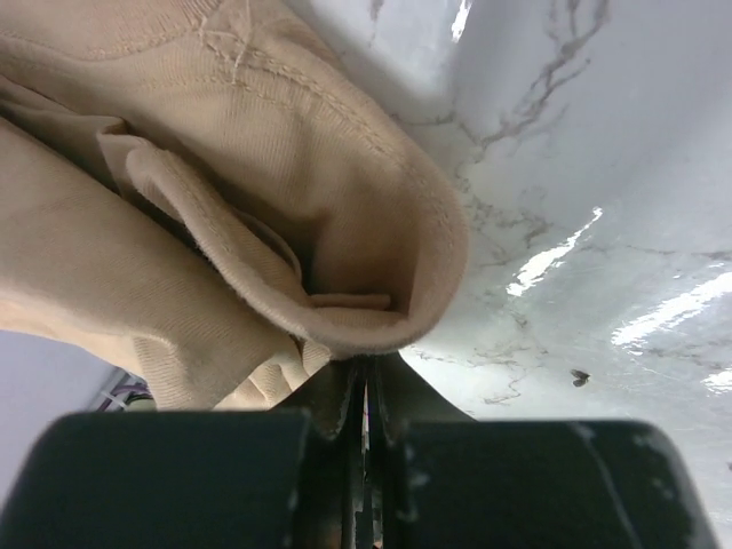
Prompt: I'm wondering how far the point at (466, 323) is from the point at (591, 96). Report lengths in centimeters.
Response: Taking depth into account, the point at (591, 96) and the point at (466, 323) are 7.5 centimeters apart.

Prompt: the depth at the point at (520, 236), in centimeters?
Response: The distance between the lens and the point at (520, 236) is 9.0 centimeters.

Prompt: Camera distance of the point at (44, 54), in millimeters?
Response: Relative to the camera, the point at (44, 54) sits at a depth of 89 millimeters.

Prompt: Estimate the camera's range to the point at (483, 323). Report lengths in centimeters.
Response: From the lens, the point at (483, 323) is about 12.3 centimeters away.

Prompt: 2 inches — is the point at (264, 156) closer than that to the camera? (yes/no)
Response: no

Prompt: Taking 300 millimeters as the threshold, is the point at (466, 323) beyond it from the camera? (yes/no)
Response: no

